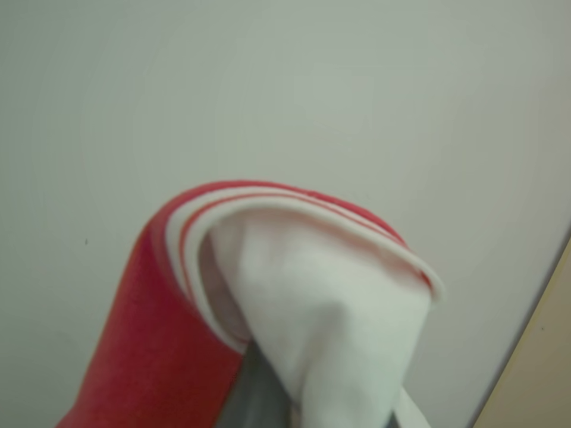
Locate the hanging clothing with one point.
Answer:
[319,310]

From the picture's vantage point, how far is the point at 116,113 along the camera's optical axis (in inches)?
14.42

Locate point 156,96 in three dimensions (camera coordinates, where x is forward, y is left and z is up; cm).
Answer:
(36.9, 15.1, 13.9)

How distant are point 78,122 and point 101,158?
4.5 cm

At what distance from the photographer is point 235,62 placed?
37.4 cm

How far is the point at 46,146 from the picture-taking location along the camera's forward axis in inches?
14.25

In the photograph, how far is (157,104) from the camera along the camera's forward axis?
37.1 centimetres

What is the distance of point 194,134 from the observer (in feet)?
1.25

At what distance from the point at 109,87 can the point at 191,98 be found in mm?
90

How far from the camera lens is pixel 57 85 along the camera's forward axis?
0.36 metres

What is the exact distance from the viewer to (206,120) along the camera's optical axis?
0.38 m

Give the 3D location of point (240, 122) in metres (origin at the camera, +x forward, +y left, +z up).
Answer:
(0.388, 0.056, 0.116)

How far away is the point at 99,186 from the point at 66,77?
0.12 metres

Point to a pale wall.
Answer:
(229,89)

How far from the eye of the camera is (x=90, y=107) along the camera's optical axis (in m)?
0.36
